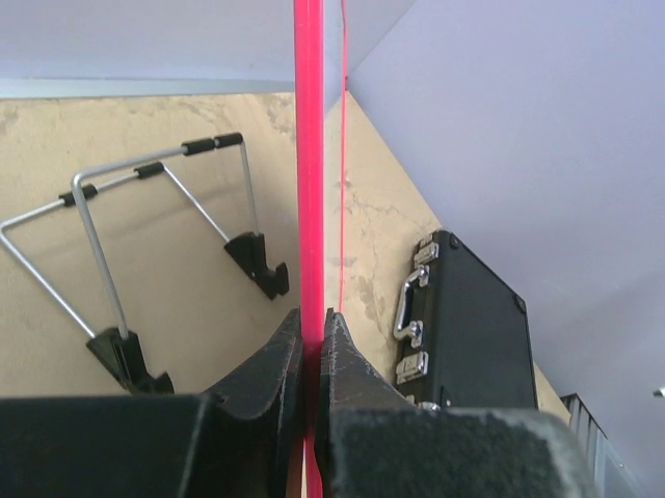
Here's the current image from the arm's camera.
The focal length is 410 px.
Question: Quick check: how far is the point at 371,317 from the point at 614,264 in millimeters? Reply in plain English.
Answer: That's roughly 432 millimetres.

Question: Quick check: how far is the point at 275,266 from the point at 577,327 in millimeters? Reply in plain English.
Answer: That's roughly 567 millimetres.

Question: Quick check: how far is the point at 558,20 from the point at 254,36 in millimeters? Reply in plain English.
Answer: That's roughly 434 millimetres.

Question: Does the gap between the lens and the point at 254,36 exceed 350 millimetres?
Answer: Yes

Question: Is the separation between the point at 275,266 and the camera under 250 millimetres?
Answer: No

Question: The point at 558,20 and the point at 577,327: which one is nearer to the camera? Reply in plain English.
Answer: Looks like the point at 558,20.

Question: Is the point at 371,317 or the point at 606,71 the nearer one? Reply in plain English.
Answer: The point at 371,317 is nearer.

